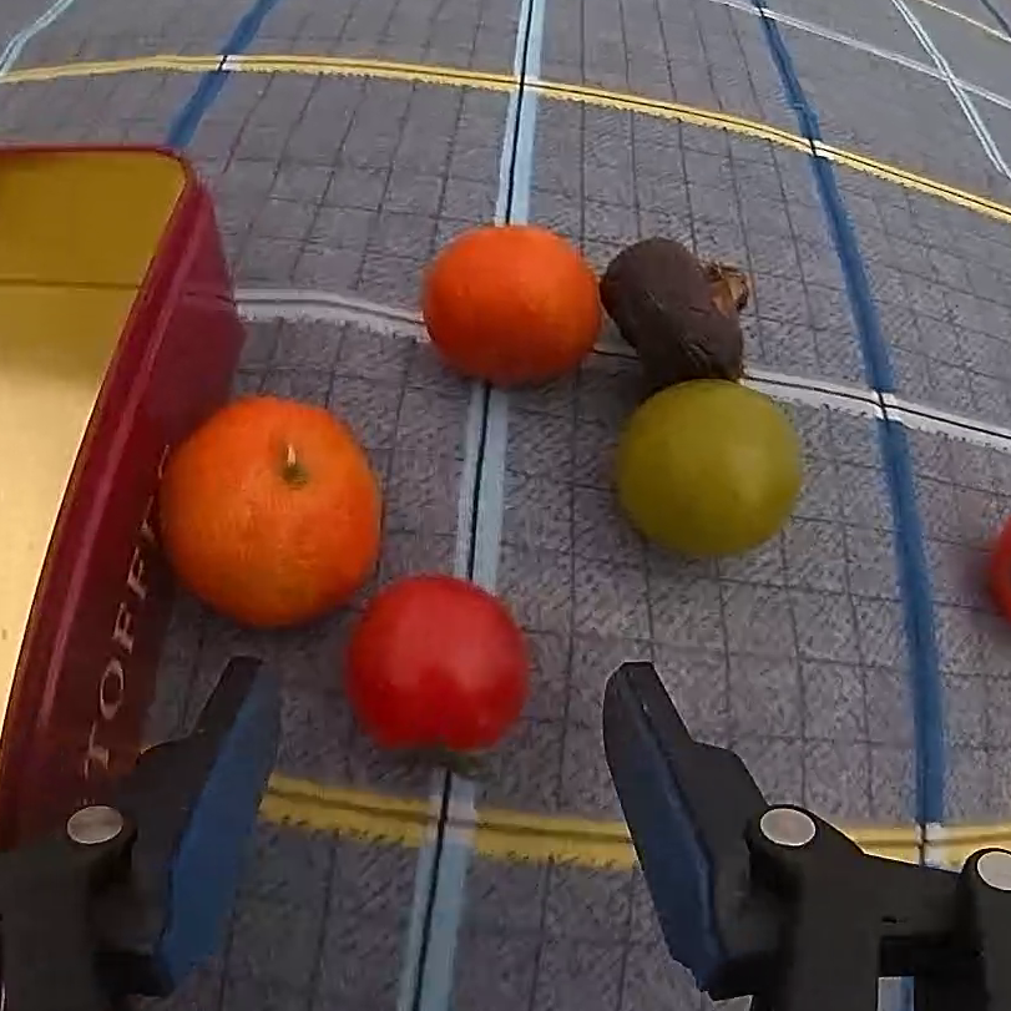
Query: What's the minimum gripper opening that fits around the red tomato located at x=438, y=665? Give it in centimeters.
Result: approximately 3.0 centimeters
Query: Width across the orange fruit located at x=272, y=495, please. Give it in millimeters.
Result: approximately 38 millimeters
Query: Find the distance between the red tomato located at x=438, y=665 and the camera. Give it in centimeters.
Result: approximately 11.7 centimeters
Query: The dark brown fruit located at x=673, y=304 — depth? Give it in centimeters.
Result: approximately 14.6 centimeters
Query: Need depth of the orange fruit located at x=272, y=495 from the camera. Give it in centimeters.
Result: approximately 12.2 centimeters
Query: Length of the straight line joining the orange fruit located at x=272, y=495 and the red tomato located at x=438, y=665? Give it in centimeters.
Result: approximately 3.8 centimeters
